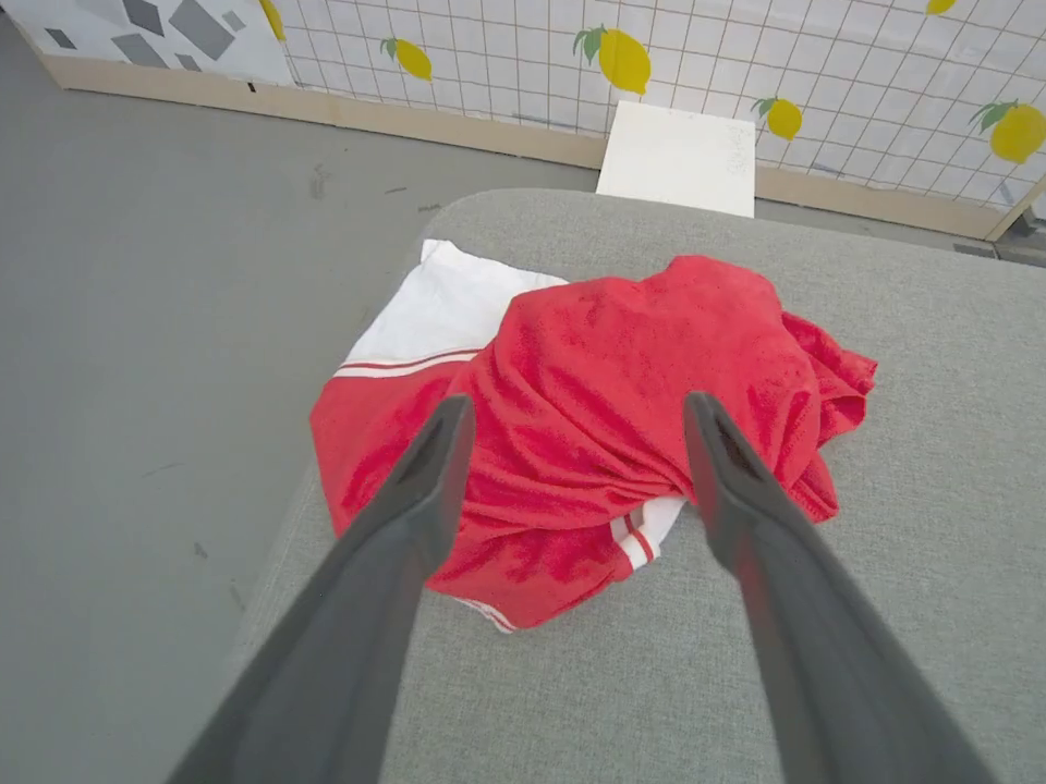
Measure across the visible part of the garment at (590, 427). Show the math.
Real size ~ 16.4 cm
Opposite edges: (581, 601), (599, 278)
Size in the image = sqrt((599 - 581)**2 + (601 - 278)**2) = 324 px
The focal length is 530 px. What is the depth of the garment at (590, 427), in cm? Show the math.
Depth = focal length * real size / size in the image = 530 * 16.4 / 324 = 26.8 cm
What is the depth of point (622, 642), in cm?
25.0
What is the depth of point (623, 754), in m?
0.230
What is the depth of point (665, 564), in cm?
26.6
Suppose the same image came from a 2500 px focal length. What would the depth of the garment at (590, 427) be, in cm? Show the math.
Depth = focal length * real size / size in the image = 2500 * 16.4 / 324 = 126.5 cm
